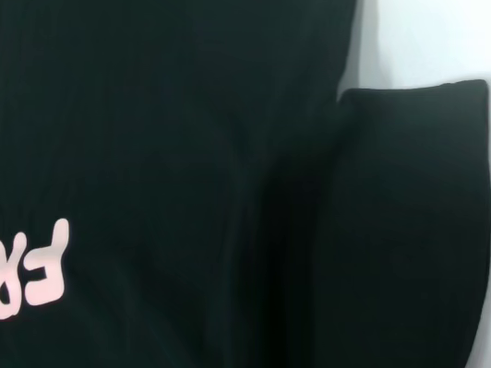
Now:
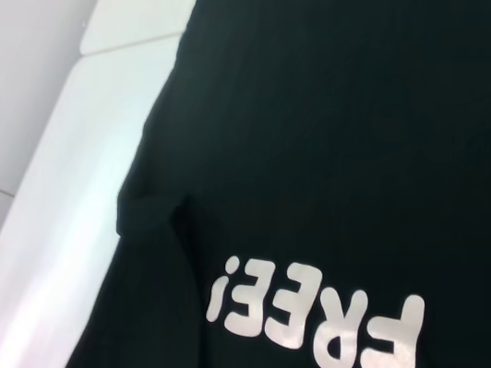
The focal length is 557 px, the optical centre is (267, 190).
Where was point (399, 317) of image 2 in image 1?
[50, 243]
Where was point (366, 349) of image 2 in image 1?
[27, 283]
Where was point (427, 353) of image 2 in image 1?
[73, 265]
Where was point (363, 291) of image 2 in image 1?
[22, 233]
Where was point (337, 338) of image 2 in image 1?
[4, 284]
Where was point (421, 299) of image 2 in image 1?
[65, 219]
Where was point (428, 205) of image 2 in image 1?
[61, 134]
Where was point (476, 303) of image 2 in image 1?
[104, 206]
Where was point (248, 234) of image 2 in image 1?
out of view
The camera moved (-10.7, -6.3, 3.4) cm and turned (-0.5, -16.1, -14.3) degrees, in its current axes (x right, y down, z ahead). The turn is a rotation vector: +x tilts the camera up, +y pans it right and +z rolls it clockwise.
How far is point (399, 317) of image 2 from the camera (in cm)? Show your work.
Match in image 1: (50, 243)
Lens distortion: small
With the camera's turn undone = (50, 243) rotated by (0.5, 16.1, 14.3) degrees = (210, 202)
Parallax in x = 210 - 399 = -189 px
Pixels from centre = 210 - 267 = -57 px
Depth = (focal length · move right - pixels from centre · move ahead) / parallax = (557 · (-10.7) - (-57) · 3.4) / (-189) = (-5959.9 - (-193.8)) / (-189) = -5766.1 / (-189) = 30.5 cm
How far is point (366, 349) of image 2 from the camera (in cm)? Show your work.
Match in image 1: (27, 283)
Lens distortion: small
With the camera's turn undone = (27, 283) rotated by (0.5, 16.1, 14.3) degrees = (182, 232)
Parallax in x = 182 - 366 = -184 px
Pixels from centre = 182 - 267 = -85 px
Depth = (focal length · move right - pixels from centre · move ahead) / parallax = (557 · (-10.7) - (-85) · 3.4) / (-184) = (-5959.9 - (-289)) / (-184) = -5670.9 / (-184) = 30.8 cm
